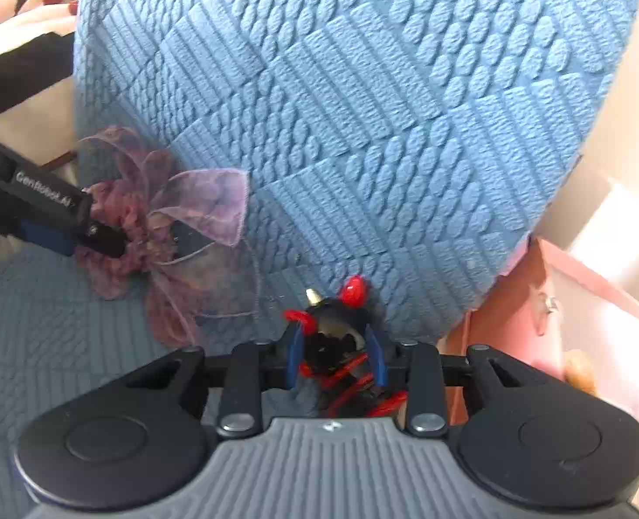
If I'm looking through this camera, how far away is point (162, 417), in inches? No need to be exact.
2 in

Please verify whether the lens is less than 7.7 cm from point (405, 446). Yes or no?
yes

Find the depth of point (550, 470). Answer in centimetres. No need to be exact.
4 cm

